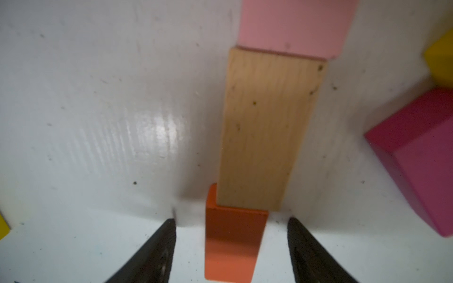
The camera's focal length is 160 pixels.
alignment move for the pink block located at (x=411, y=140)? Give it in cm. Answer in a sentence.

The end effector points straight at the pink block located at (x=411, y=140) after shifting 6.3 centimetres right and 6.3 centimetres up.

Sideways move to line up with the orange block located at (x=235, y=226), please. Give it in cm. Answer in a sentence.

The left/right gap between the gripper fingers and the orange block located at (x=235, y=226) measures 0.2 centimetres right.

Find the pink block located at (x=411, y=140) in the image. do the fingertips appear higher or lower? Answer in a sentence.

The fingertips are lower in the image.

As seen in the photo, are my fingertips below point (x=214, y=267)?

No.

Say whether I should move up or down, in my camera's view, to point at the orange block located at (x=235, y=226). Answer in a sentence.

In the camera picture, the jaws need to travel toward the orange block located at (x=235, y=226) by going up.

